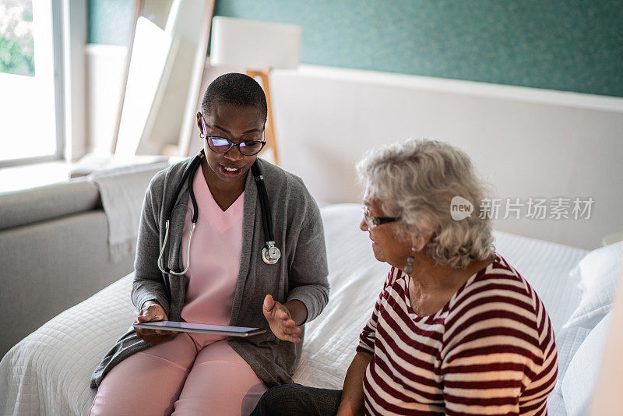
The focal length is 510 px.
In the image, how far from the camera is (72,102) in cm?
462

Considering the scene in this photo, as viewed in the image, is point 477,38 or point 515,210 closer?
point 515,210

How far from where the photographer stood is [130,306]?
1.57m

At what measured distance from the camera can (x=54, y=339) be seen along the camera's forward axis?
134cm

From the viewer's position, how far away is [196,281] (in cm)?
135

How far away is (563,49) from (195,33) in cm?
268

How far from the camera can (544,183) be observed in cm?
309

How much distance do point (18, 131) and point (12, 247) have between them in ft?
10.8

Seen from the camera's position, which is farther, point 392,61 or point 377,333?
point 392,61

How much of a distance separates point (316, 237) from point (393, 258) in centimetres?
37

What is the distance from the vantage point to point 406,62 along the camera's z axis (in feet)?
11.0

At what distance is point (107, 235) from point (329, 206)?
141 centimetres

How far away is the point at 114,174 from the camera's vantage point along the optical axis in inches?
87.8

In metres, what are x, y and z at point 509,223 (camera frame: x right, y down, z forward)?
(1.28, 0.10, 3.27)

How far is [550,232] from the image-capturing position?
10.4ft

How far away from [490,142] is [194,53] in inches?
95.2

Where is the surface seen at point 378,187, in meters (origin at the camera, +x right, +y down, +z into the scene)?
(0.13, -0.04, 1.00)

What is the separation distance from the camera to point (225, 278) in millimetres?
1316

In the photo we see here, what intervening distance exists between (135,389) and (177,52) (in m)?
3.48

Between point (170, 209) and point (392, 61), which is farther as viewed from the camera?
point (392, 61)

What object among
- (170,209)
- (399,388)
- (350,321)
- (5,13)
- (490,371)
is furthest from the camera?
(5,13)

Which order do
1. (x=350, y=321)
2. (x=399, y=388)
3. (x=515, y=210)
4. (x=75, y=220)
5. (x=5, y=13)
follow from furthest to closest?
(x=5, y=13), (x=75, y=220), (x=350, y=321), (x=515, y=210), (x=399, y=388)

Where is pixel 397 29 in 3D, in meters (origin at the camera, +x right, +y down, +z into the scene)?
(0.57, -1.18, 3.34)
